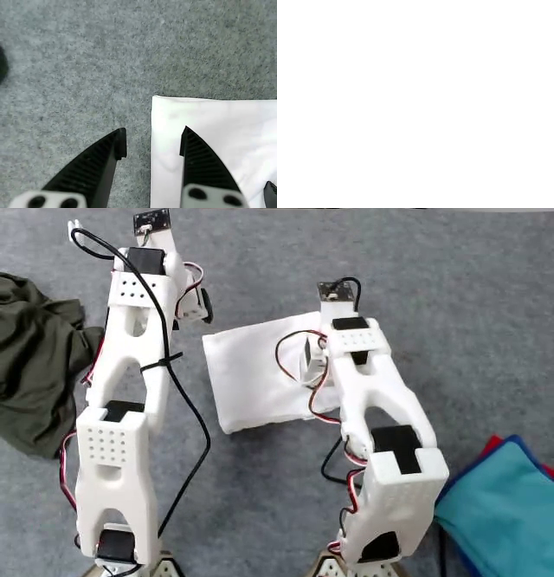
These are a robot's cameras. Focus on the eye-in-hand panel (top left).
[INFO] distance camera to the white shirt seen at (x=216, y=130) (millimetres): 190
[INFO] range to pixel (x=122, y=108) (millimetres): 185
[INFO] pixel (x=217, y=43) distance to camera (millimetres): 176
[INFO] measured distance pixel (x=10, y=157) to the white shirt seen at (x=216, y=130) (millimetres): 200
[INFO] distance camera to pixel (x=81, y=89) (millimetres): 179
